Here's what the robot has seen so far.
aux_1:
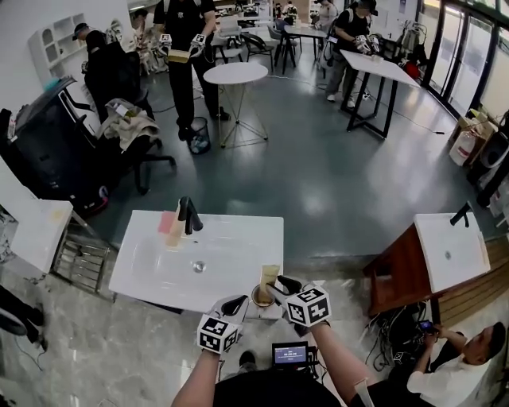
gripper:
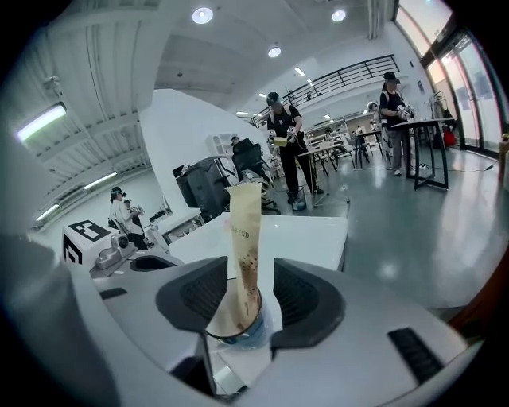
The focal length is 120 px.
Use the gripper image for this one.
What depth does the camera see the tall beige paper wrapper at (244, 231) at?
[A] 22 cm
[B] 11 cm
B
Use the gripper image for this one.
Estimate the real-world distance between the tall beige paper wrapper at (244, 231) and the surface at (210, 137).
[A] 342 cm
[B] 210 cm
A
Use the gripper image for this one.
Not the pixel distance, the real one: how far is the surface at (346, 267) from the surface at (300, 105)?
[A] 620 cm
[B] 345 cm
A
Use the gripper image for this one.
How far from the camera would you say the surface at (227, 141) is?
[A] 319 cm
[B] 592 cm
A
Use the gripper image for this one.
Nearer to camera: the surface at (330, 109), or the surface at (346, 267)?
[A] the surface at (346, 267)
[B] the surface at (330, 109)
A
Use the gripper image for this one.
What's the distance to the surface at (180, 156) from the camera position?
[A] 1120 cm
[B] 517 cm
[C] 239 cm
C
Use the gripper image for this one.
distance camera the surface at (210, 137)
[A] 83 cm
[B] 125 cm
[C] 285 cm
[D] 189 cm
C
